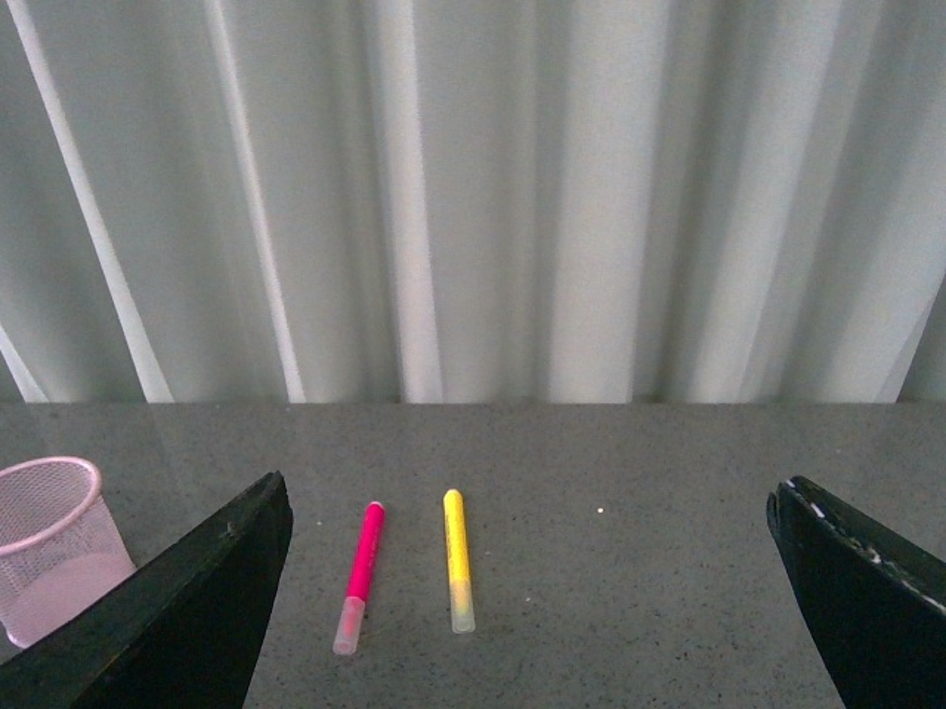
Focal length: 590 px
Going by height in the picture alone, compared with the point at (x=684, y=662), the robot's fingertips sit higher.
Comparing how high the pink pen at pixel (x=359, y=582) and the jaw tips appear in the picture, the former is lower.
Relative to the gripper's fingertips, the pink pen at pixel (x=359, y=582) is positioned 9 cm to the left, 29 cm down and 21 cm forward.
